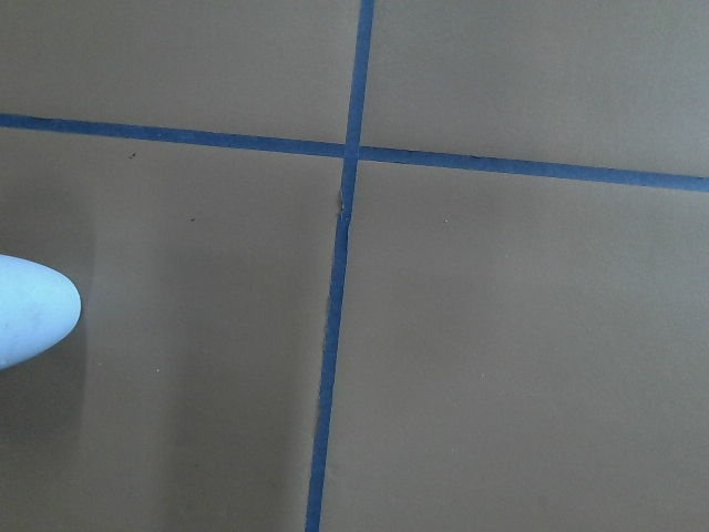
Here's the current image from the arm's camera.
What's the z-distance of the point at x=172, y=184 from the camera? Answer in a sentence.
Seen from the camera, the point at x=172, y=184 lies at a depth of 14.7 inches.
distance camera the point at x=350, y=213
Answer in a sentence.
The point at x=350, y=213 sits 14.6 inches from the camera.
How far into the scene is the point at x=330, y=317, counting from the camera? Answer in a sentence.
From the viewpoint of this photo, the point at x=330, y=317 is 14.5 inches away.
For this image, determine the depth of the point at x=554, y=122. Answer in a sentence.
The depth at the point at x=554, y=122 is 14.5 inches.
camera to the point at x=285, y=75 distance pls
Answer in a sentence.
The point at x=285, y=75 lies at roughly 14.7 inches from the camera.
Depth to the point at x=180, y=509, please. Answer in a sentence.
The range from the camera to the point at x=180, y=509 is 14.6 inches.
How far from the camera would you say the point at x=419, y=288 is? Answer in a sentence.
The point at x=419, y=288 appears at a camera distance of 14.5 inches.
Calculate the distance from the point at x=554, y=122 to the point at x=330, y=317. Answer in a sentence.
The point at x=330, y=317 lies at a distance from the point at x=554, y=122 of about 8.4 inches.
